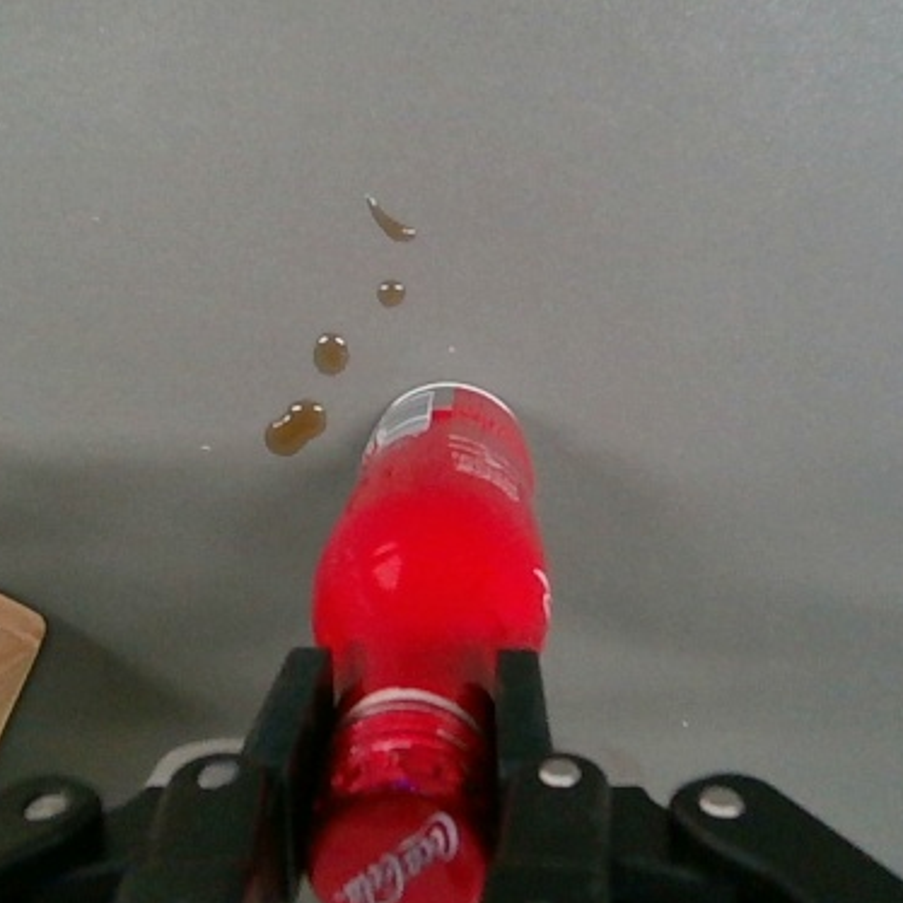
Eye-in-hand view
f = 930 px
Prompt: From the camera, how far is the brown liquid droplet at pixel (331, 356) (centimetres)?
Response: 30.0 cm

